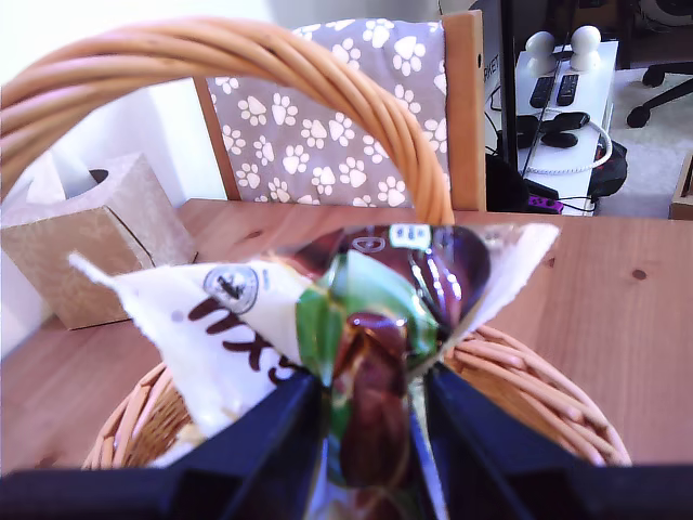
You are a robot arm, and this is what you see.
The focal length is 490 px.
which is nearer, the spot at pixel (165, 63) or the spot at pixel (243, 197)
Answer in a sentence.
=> The closer one is the spot at pixel (165, 63).
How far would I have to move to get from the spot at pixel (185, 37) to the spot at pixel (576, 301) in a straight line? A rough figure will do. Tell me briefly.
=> Roughly 327 mm in a straight line.
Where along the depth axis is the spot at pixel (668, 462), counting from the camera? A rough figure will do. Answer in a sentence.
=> I'd estimate 259 mm.
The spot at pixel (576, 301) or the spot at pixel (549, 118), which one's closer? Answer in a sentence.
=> The spot at pixel (576, 301) is the nearer one.
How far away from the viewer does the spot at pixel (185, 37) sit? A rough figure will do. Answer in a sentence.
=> It's roughly 116 mm from the lens.
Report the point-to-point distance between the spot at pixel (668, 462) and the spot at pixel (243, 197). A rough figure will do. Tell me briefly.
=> approx 507 mm
